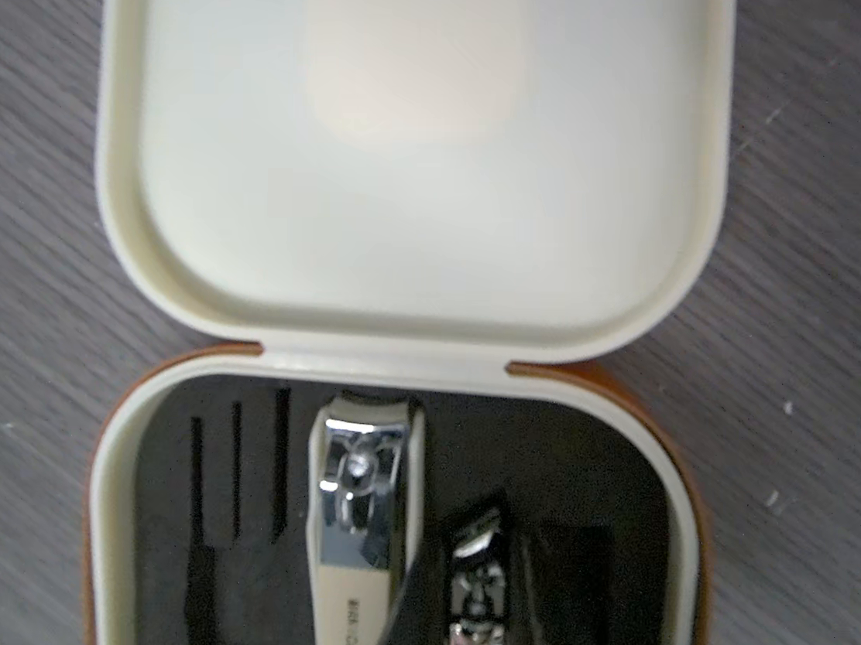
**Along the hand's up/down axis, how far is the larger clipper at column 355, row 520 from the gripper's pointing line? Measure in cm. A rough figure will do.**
up by 1

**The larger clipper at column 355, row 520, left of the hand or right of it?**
left

